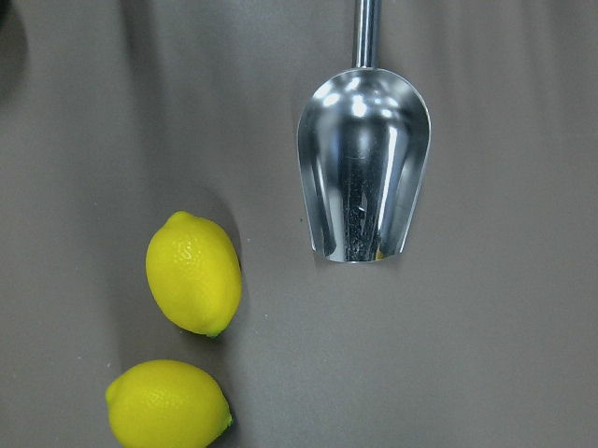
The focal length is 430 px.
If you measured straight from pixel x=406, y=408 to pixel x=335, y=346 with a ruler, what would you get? 0.081 meters
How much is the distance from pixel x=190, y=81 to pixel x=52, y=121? 0.114 meters
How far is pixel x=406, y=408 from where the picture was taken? 0.366 meters
